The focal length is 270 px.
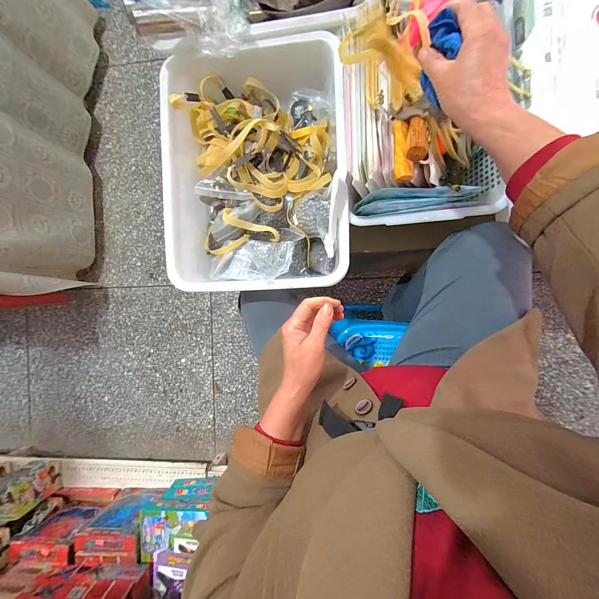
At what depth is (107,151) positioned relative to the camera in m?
1.196

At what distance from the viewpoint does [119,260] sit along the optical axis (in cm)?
116.8

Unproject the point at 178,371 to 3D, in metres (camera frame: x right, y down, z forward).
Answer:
(-0.500, 0.297, 1.135)

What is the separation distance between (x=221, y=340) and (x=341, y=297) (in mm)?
509

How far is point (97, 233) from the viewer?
1.158m

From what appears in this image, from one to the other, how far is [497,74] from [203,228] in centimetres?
55.3

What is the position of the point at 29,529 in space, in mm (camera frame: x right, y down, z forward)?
(-879, 748, 891)

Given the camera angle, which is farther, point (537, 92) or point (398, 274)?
point (398, 274)

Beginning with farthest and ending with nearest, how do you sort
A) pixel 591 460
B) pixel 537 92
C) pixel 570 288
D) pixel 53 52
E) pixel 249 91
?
pixel 53 52, pixel 249 91, pixel 537 92, pixel 570 288, pixel 591 460

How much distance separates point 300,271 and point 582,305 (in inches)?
16.85

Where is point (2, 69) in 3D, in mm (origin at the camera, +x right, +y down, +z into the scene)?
(-940, -728, 866)

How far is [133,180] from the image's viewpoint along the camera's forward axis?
3.861 ft

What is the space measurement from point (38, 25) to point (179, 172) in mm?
1069

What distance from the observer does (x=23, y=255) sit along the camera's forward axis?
892mm

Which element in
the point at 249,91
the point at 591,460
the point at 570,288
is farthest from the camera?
the point at 249,91

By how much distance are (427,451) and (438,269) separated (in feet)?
1.281

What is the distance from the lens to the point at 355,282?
105.1cm

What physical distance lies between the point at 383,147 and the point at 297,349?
379mm

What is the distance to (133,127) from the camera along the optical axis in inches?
47.00

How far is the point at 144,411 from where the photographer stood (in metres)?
1.139

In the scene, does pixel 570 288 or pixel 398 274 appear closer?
pixel 570 288

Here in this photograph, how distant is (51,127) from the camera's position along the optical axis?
1004 mm

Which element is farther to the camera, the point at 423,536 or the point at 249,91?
the point at 249,91
